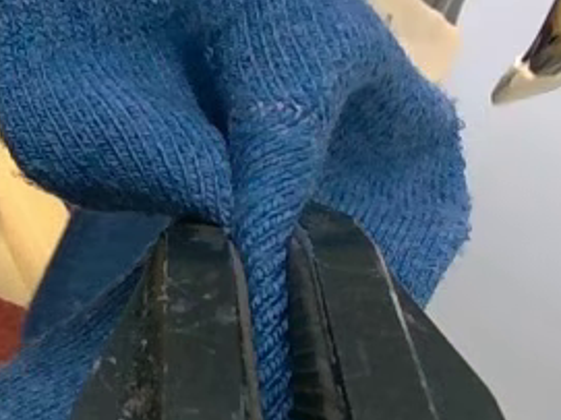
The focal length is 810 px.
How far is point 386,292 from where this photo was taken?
0.08 meters

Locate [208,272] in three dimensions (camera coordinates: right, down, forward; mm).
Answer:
(-7, 6, 82)

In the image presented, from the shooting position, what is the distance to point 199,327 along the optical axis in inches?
2.87

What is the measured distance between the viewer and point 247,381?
0.224ft

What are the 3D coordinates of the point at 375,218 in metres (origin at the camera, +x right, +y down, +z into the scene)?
(0.012, 0.001, 0.110)

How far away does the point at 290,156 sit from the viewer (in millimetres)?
92

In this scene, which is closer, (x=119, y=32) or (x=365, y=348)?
(x=365, y=348)

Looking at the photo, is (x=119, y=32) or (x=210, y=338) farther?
(x=119, y=32)

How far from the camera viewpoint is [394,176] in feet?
0.37

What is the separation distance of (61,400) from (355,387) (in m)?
0.04

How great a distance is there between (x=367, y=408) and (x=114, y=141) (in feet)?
0.14

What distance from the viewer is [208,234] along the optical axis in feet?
0.29

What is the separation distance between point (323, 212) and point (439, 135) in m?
0.03

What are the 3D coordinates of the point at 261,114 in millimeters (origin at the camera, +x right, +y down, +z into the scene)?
(-2, -11, 92)

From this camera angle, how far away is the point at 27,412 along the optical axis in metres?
0.10

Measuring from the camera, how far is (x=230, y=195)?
0.09 m

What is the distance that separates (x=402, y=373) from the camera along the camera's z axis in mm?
70

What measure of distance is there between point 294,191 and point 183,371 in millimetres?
30
